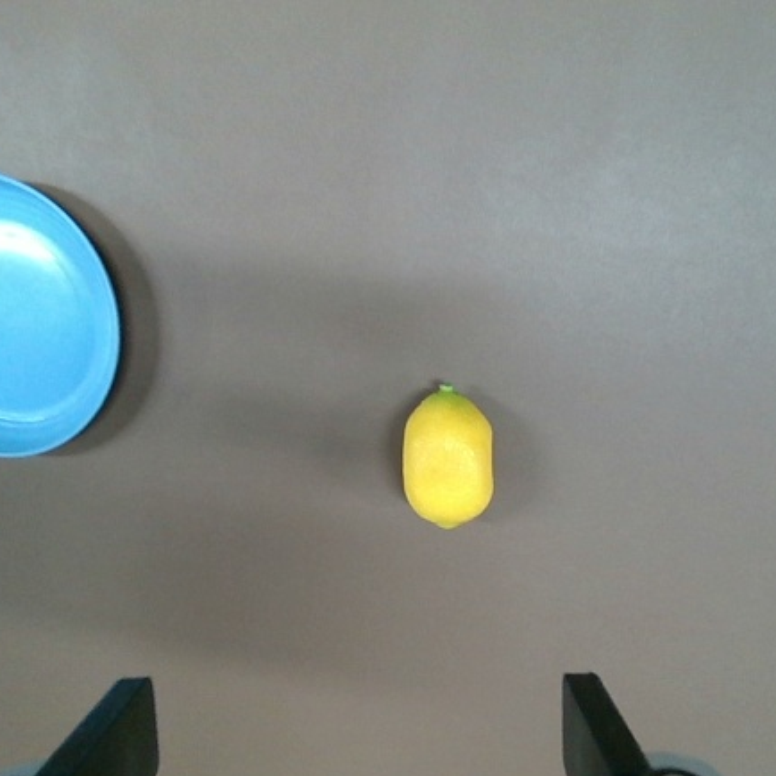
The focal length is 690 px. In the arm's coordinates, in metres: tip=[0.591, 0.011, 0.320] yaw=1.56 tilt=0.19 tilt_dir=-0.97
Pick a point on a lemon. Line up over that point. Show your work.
Lemon: at (447, 438)
Where the gripper would land: (453, 432)
Offset right in the picture ≈ -0.003 m
Offset up in the picture ≈ -0.003 m
Picture right, in the arm's axes = (cos(yaw), sin(yaw)) = (cos(1.56), sin(1.56)) = (0.011, 1.000)
Picture up, in the arm's axes = (-sin(yaw), cos(yaw)) = (-1.000, 0.011)
Move = offset right × picture right + offset up × picture up = -0.003 × (0.011, 1.000) + (-0.003) × (-1.000, 0.011) = (0.003, -0.003) m
Target = tip + move = (0.591, 0.011) + (0.003, -0.003) = (0.594, 0.008) m
Distance to move = √(0.003² + (-0.003)²) = 0.004 m
Already lined up (within 0.02 m)? 0.004 < 0.02, so yes
